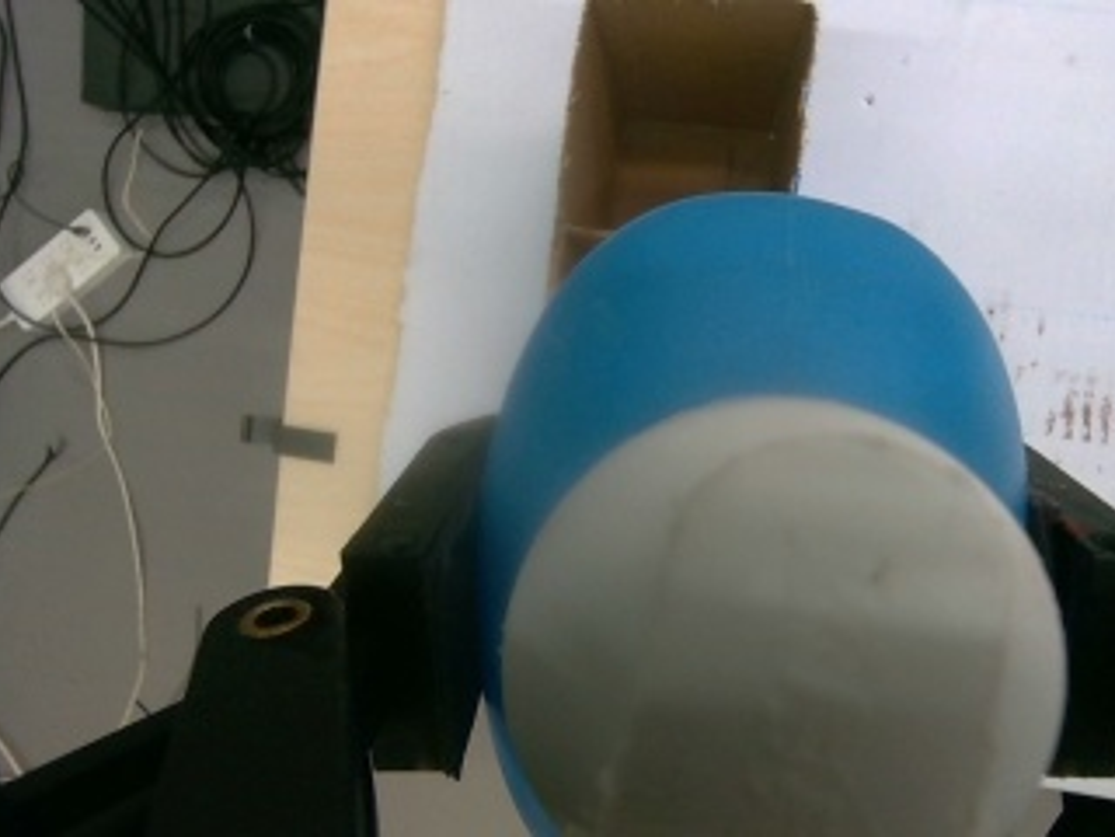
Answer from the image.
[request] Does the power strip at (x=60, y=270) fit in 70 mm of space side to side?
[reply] No.
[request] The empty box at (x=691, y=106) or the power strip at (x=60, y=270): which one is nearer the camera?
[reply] The empty box is closer to the camera.
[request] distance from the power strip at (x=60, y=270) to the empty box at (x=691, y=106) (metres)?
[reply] The distance is about 1.257 m.
